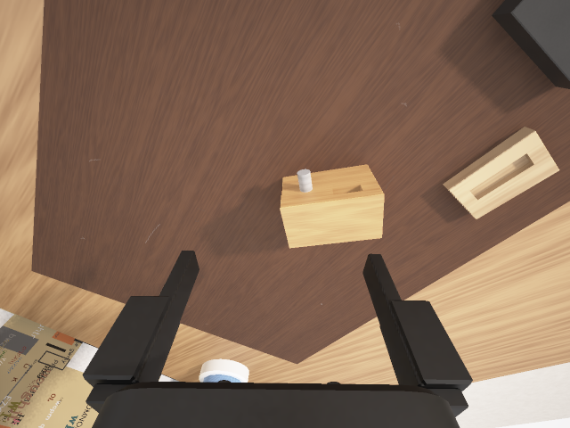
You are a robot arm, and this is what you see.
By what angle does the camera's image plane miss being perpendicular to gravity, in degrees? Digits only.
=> 36
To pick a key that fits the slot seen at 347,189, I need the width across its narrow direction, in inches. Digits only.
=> 0.4
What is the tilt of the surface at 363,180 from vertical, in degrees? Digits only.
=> 0
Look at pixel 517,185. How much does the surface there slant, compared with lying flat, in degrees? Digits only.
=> 0
